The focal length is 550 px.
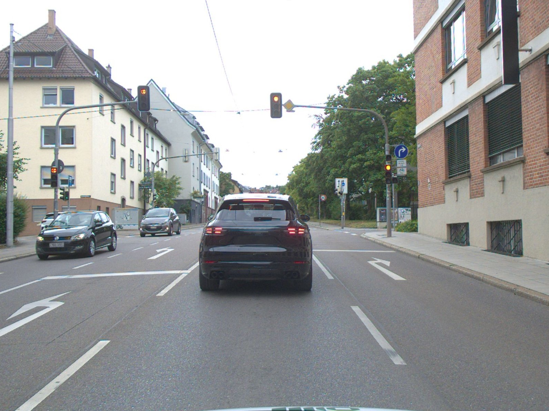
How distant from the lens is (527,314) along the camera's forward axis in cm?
780

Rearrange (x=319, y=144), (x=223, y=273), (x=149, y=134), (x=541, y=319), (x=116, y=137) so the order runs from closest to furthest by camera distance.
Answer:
1. (x=541, y=319)
2. (x=223, y=273)
3. (x=116, y=137)
4. (x=319, y=144)
5. (x=149, y=134)

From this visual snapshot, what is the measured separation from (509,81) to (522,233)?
3898 millimetres

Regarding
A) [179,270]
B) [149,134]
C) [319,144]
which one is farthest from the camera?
[149,134]

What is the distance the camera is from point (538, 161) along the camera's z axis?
44.7 ft

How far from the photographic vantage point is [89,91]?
42.4 m

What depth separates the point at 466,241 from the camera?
1916 cm

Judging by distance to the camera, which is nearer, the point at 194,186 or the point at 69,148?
the point at 69,148

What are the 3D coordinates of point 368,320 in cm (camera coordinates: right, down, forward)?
(124, 145, 732)

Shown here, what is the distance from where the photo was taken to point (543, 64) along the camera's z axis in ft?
43.5

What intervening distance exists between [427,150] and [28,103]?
31.8 metres

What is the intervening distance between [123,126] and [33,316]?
45.1 m

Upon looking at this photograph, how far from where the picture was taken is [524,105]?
47.1 feet

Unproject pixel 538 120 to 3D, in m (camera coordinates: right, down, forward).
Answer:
(6.52, -2.00, 13.50)

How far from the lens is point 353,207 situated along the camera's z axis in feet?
217

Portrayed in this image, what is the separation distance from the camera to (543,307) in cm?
846

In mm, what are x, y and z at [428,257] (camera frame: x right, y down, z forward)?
(4299, 1390, 15345)

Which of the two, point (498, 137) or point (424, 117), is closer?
point (498, 137)

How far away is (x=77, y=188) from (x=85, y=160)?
205 centimetres

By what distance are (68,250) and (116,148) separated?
32.1 meters

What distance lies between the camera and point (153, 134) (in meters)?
63.8

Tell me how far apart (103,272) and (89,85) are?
3261 centimetres

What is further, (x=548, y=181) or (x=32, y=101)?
(x=32, y=101)
